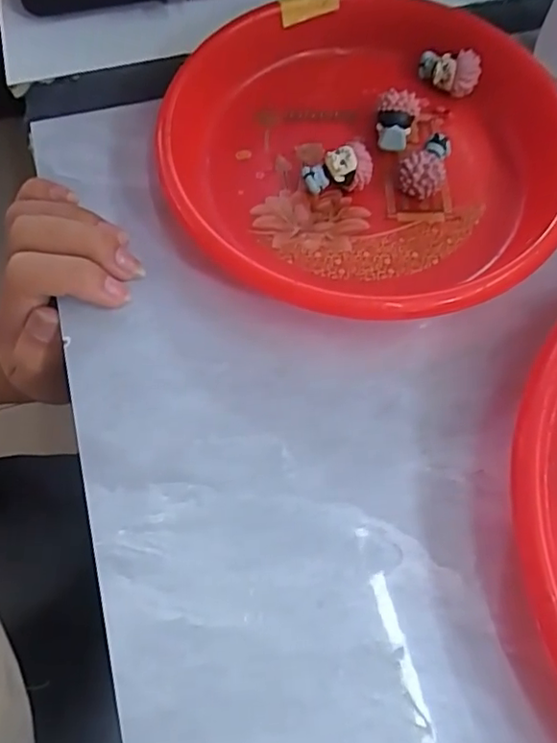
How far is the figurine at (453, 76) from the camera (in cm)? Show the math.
Edge pixels: (418, 73), (481, 73)
Actual size ≈ 3.1 cm
Size in the image = 481 - 418 = 63 px
Focal length ≈ 600 px
Distance = focal length · actual size / size in the image = 600 · 3.1 / 63 = 29.5 cm
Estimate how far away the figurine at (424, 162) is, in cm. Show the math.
Edge pixels: (429, 136), (429, 198)
Actual size ≈ 2.7 cm
Size in the image = 198 - 136 = 62 px
Distance = focal length · actual size / size in the image = 600 · 2.7 / 62 = 26.1 cm
